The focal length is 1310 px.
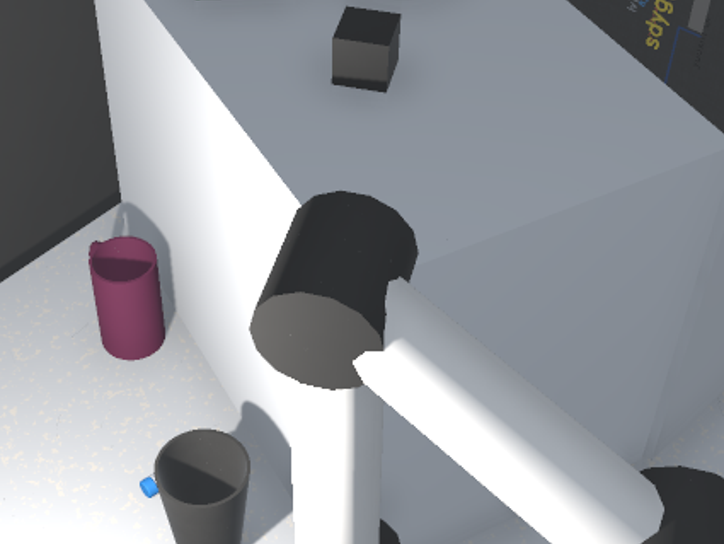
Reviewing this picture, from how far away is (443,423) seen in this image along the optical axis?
0.747 meters

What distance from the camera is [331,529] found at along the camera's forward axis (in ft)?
3.018

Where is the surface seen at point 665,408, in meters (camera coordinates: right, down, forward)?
(0.271, 0.122, 1.191)

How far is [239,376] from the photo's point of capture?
4.008 ft

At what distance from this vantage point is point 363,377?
772mm

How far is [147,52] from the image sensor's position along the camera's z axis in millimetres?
1134

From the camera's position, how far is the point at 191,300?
4.230 ft

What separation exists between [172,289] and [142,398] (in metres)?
0.127

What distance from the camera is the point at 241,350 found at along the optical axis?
1.186 metres

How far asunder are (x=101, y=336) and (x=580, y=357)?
0.506 meters

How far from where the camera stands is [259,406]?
1.193 metres

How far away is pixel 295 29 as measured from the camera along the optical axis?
1.066m

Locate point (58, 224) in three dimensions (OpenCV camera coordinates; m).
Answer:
(-0.355, -0.056, 1.510)

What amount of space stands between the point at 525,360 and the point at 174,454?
1.020 feet

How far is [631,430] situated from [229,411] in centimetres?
37.9

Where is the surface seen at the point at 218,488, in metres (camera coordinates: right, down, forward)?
(-0.127, 0.192, 1.152)
